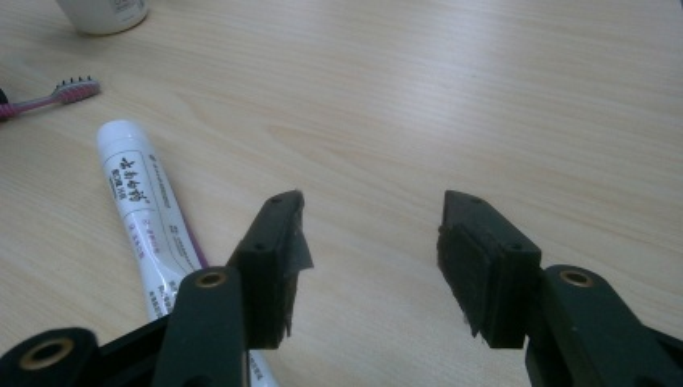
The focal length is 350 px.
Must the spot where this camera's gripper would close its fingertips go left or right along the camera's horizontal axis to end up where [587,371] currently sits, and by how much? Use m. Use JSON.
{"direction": "right", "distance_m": 0.026}

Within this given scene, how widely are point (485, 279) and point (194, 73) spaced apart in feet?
0.939

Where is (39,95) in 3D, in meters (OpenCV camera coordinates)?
(-0.238, -0.077, 0.275)

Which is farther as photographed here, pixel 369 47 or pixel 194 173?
pixel 369 47

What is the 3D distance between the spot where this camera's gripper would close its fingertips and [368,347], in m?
0.076

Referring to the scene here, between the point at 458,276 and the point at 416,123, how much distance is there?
0.171 metres

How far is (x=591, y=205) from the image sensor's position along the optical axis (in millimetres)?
197

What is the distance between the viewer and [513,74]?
10.72 inches

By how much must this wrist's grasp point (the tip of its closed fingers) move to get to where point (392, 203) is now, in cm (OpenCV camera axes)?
(2.1, -0.1, 9.0)

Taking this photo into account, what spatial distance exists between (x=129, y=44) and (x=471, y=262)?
1.177 ft

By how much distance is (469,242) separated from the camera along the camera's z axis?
0.081 metres

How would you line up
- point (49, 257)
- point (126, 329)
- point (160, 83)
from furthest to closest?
1. point (160, 83)
2. point (49, 257)
3. point (126, 329)

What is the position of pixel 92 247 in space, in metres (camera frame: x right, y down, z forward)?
(-0.136, 0.030, 0.191)

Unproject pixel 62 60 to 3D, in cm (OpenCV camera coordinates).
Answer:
(-24.4, -11.7, 30.5)

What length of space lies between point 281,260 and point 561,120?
0.242 meters

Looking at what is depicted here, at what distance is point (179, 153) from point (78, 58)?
17.1 cm

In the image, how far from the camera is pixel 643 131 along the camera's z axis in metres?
0.230

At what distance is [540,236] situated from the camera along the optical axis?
0.186 m

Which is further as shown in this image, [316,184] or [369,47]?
[369,47]

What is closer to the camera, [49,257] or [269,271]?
[269,271]

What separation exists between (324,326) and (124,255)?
0.115m

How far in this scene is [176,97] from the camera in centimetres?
26.8

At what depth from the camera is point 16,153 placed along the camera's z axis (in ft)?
0.775

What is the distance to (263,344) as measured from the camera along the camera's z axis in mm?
75

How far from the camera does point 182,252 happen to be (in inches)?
6.61

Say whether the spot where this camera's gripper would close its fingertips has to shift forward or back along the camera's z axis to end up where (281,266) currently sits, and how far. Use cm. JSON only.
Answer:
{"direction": "back", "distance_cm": 3.8}

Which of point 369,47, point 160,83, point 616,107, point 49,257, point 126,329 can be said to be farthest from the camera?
point 369,47
